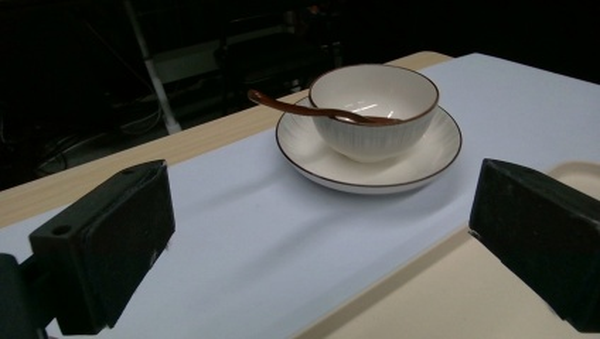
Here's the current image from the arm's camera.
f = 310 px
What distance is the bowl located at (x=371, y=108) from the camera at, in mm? 320 mm
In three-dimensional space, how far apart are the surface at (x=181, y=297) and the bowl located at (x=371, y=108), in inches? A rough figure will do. 10 in
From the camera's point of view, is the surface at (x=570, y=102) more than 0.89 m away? no
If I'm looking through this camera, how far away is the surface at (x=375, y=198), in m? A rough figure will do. 0.28 m
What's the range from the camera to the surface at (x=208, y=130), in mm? 428 mm
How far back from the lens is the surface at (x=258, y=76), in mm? 1088 mm
